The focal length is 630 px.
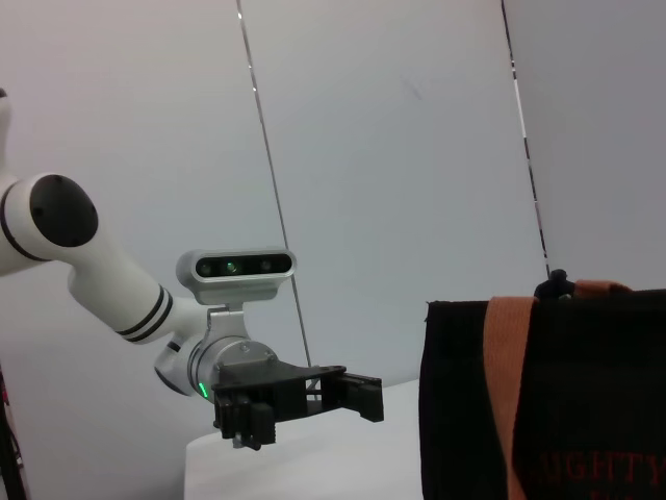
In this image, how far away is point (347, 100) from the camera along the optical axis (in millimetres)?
901

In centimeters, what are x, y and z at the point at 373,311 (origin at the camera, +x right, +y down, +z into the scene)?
(4.9, 8.9, 92.4)

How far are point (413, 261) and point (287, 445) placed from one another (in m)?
0.319

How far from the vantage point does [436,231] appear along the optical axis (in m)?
0.945

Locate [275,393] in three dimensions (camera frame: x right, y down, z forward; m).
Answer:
(-0.046, 0.102, 0.452)

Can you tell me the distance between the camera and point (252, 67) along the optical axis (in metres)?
0.865

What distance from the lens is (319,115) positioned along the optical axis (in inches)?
35.13

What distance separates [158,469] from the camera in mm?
843

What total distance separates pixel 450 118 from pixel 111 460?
0.669 metres

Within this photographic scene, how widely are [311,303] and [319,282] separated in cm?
3.2

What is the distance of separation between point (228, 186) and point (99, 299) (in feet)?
1.287

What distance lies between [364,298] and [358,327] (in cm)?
4.4

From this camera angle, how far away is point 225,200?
86.0 cm

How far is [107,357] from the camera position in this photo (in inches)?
32.35

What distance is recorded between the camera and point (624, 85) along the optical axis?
801 millimetres

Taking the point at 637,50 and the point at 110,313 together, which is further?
the point at 637,50

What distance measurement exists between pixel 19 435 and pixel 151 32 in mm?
541

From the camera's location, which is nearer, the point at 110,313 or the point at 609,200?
the point at 110,313

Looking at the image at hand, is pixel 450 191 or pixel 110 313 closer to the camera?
pixel 110 313

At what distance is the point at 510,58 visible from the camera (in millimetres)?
965

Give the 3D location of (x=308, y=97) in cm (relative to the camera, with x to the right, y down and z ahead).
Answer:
(-4.4, -21.6, 88.7)
